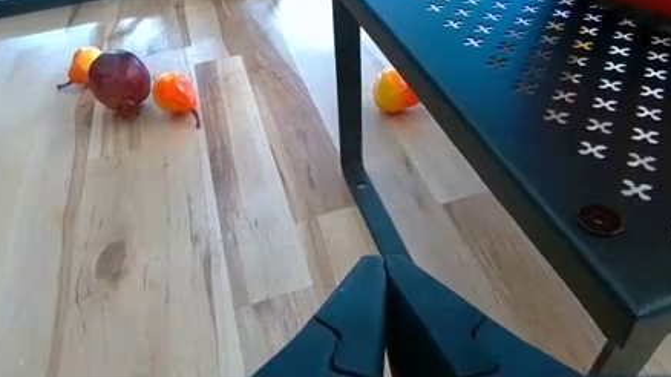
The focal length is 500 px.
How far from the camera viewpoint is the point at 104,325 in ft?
0.862

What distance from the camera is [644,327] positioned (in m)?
0.095

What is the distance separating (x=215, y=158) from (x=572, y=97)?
264 millimetres

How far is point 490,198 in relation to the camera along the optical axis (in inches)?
11.97

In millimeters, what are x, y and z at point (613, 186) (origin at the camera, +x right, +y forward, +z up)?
(66, 117, 1)

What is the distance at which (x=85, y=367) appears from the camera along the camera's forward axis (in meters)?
0.246

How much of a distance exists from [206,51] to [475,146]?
0.401 m

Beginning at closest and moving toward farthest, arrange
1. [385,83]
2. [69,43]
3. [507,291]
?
[507,291] → [385,83] → [69,43]

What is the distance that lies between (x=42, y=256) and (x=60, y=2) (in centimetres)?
43.3

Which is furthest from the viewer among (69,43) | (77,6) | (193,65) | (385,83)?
(77,6)

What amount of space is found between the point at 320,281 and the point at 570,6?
175 millimetres

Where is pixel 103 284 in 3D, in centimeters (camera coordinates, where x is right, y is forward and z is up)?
(-13.1, 28.3, -5.4)

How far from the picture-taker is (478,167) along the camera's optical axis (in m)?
0.140

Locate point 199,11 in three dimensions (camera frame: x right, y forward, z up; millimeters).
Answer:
(-151, 558, 198)

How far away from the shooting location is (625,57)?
158mm

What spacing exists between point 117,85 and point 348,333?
14.76 inches

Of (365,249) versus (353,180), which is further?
(353,180)

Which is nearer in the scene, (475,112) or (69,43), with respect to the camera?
(475,112)

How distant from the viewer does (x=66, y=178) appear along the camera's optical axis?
35.7 centimetres

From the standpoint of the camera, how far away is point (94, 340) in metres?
0.256

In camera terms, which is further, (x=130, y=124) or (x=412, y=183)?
(x=130, y=124)

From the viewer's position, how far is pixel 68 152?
38.1cm

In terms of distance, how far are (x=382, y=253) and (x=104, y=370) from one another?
0.500ft
